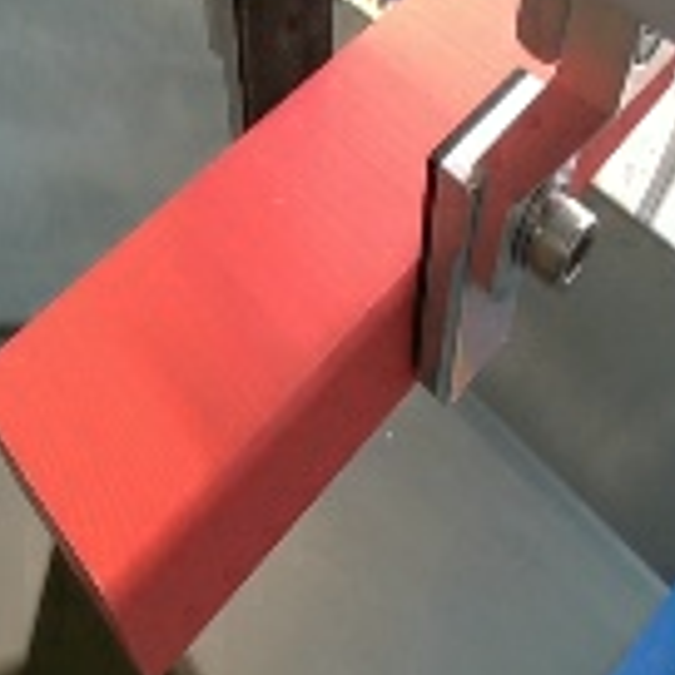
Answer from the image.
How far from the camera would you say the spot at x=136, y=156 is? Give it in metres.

about 0.456m

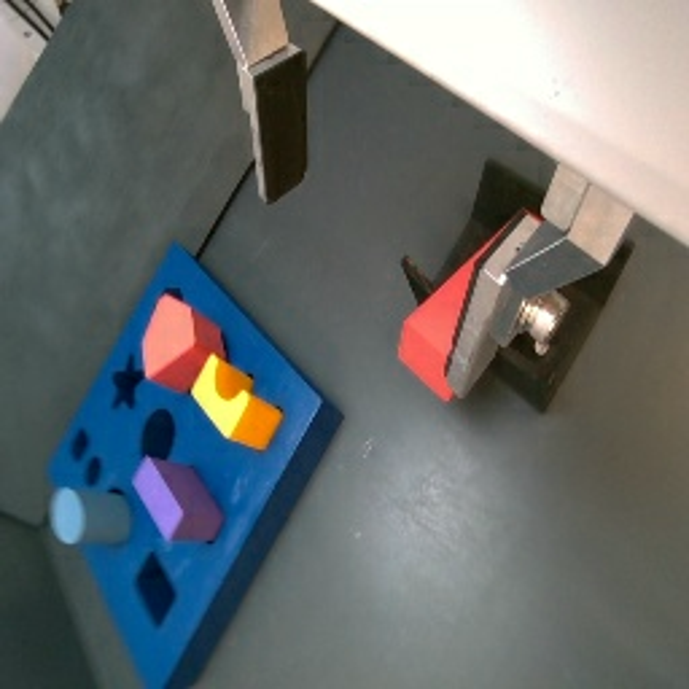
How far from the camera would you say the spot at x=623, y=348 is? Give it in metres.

about 0.312m

